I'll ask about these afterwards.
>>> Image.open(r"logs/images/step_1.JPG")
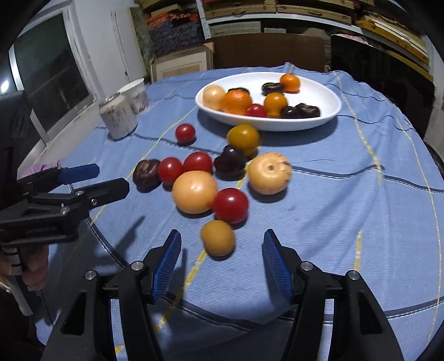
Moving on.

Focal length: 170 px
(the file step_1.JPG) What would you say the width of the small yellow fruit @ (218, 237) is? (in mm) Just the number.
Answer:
24
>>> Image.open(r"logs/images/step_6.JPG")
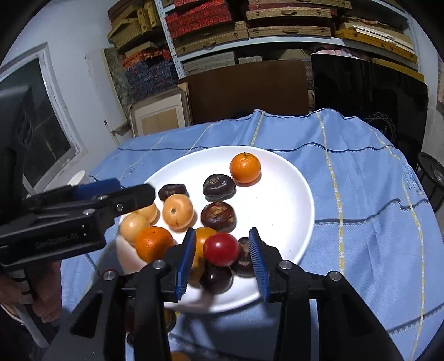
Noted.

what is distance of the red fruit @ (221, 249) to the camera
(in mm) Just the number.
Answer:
130
